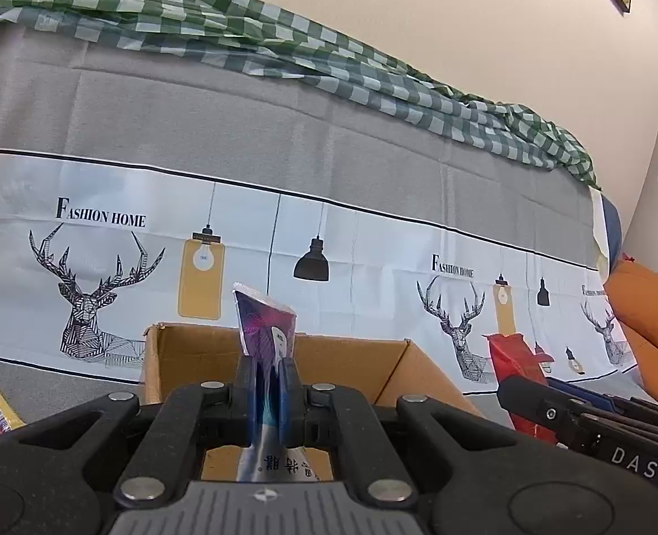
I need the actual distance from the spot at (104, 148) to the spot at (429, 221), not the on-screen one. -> 21.9 inches.
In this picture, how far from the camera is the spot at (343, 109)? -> 25.5 inches.
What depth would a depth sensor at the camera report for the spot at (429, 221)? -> 29.6 inches.
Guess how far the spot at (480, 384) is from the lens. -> 27.1 inches.
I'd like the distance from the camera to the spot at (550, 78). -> 40.5 inches.
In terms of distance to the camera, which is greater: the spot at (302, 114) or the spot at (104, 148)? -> The spot at (302, 114).
